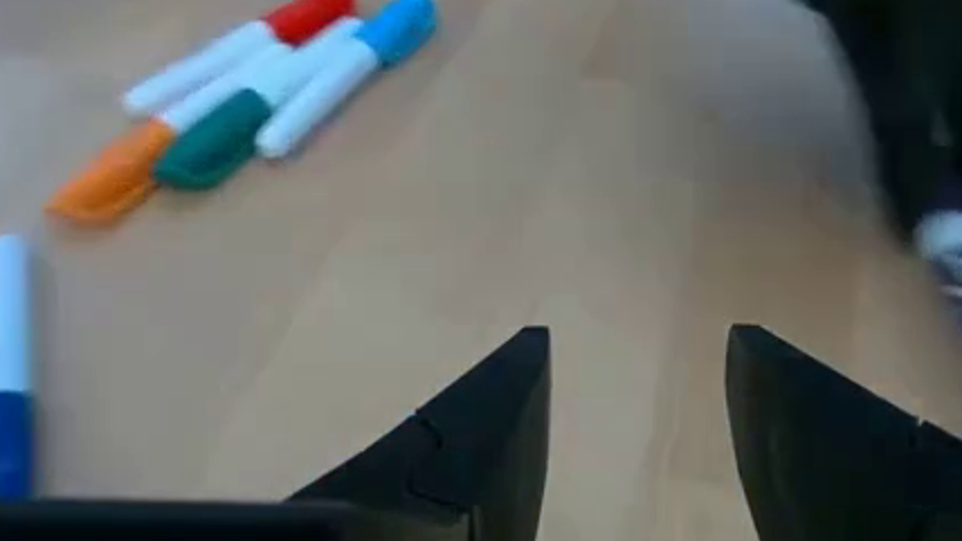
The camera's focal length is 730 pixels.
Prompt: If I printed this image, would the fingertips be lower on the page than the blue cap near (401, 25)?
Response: Yes.

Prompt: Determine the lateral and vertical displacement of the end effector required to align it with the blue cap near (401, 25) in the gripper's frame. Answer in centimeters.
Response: 6.2 to the left / 3.7 up

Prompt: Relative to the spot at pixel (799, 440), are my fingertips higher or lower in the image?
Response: Higher.

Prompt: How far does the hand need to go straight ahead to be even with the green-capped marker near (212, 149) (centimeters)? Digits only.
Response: 10.6

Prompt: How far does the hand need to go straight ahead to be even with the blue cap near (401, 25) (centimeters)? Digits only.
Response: 16.1

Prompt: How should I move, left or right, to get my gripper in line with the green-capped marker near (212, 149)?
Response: left

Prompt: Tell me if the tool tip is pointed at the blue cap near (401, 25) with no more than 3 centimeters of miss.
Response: No.

